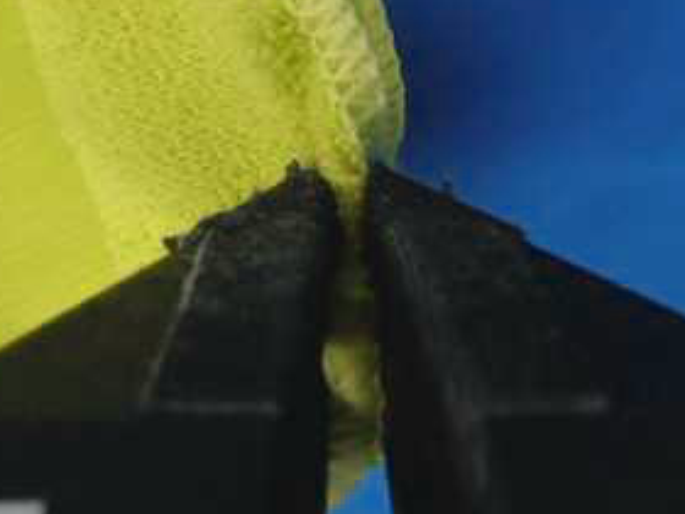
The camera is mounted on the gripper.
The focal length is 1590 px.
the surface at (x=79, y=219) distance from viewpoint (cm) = 23.7
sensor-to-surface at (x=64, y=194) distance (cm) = 23.7
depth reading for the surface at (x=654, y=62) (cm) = 24.9
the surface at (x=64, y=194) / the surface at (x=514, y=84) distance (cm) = 7.1
